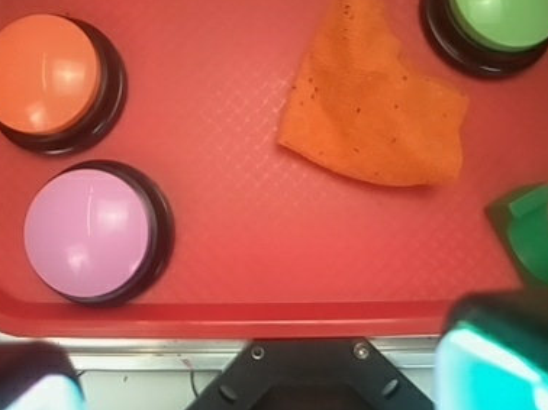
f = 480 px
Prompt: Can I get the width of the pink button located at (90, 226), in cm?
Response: I'd put it at 7.1 cm.

